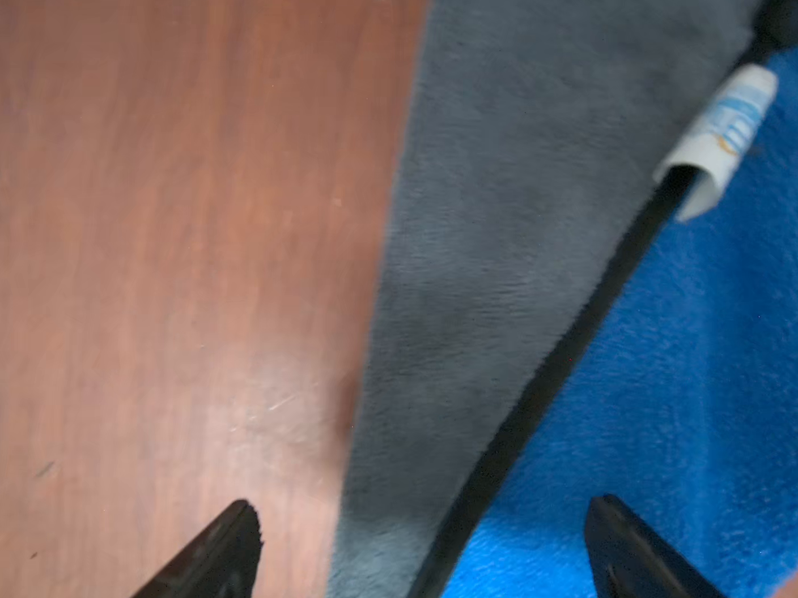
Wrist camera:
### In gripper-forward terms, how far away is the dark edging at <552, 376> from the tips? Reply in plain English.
Estimated 3.4 centimetres.

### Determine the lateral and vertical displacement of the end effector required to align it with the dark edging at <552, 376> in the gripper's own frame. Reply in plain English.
3.6 centimetres right and 1.7 centimetres up, roughly.

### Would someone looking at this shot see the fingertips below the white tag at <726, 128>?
Yes.

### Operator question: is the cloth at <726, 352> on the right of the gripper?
yes

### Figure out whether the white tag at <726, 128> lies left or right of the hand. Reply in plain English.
Right, I think.

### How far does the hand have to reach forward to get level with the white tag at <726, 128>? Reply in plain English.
The white tag at <726, 128>: 4.4 centimetres.

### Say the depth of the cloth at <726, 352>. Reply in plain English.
Approximately 11.5 centimetres.

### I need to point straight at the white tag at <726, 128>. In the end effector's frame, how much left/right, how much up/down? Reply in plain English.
The gripper should go 7.4 centimetres right and 8.2 centimetres up.

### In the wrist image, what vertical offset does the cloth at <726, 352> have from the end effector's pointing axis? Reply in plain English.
2.5 centimetres up relative to the gripper axis.

